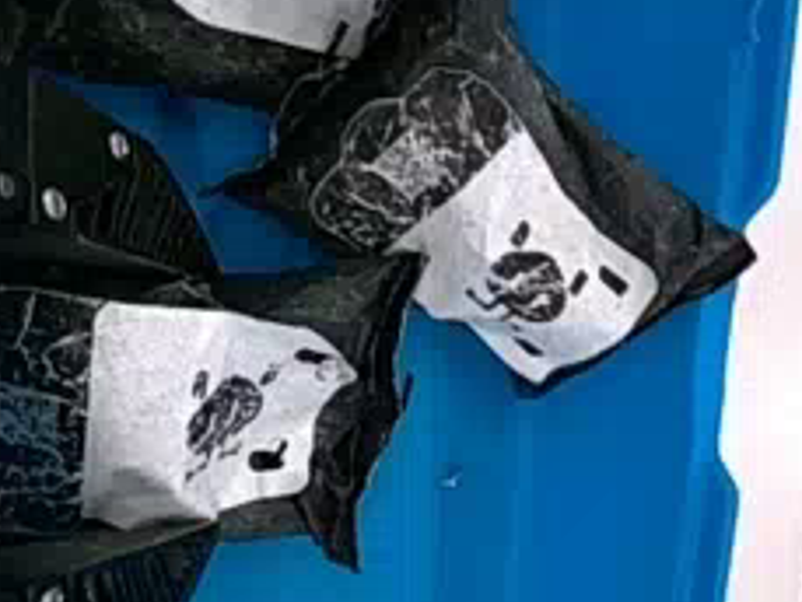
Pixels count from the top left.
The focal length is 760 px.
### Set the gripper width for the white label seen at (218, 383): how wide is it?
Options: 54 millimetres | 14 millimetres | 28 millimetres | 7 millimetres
54 millimetres

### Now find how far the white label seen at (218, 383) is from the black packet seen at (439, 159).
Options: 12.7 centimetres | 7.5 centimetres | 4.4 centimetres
7.5 centimetres

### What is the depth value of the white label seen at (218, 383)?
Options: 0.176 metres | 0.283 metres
0.176 metres

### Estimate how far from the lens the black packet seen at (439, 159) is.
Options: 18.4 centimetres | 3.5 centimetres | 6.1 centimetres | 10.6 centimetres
18.4 centimetres

